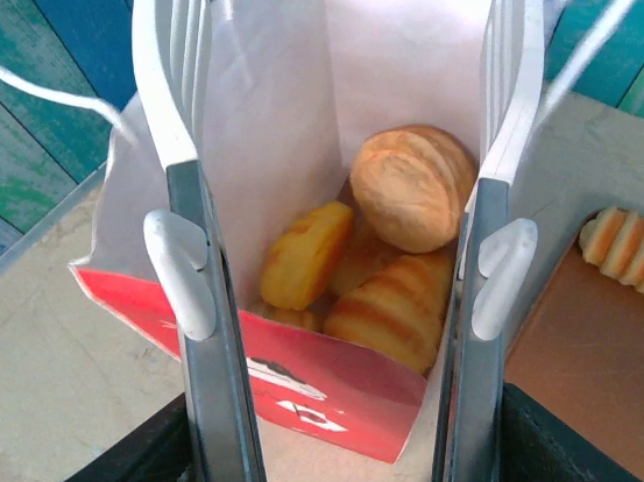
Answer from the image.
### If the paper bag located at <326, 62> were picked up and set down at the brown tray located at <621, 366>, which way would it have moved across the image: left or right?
Right.

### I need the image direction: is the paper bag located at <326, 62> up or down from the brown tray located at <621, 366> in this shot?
Up.

